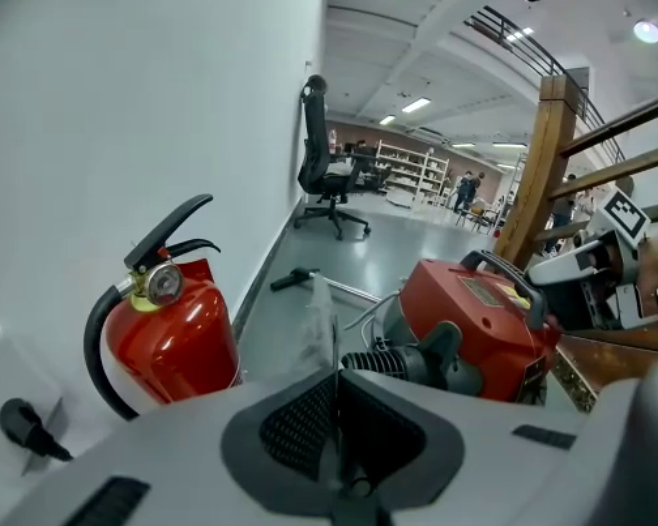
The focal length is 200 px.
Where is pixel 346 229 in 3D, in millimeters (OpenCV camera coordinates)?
(157, -307, 1752)

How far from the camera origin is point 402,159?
4610 mm

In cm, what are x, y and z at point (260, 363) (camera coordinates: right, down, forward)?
(-20.1, 29.0, 51.5)

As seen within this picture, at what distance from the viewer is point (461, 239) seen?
226.4 cm

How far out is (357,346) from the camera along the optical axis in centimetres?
61.7

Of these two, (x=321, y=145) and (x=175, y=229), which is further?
(x=321, y=145)

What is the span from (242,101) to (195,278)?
1.621 feet

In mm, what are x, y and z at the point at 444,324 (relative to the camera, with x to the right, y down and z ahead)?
(96, 50, 144)

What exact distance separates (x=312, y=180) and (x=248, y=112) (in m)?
0.896

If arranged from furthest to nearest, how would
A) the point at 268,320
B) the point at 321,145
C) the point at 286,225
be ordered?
the point at 286,225 > the point at 321,145 > the point at 268,320

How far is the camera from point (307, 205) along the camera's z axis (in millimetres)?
1904

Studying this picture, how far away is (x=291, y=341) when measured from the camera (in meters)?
0.607

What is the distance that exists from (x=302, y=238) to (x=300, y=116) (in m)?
0.974

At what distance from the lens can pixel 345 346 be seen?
0.610 metres

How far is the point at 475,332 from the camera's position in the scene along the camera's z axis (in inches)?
5.76

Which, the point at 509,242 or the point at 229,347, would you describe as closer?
the point at 229,347

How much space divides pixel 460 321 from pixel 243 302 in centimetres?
61.6

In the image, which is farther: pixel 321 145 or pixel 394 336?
pixel 321 145

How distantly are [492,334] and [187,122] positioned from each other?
0.495 meters

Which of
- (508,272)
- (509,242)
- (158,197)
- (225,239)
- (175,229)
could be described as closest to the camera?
(175,229)

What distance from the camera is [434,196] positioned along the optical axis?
4.705m

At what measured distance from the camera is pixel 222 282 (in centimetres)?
48.5

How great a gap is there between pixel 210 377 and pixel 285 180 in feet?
4.011
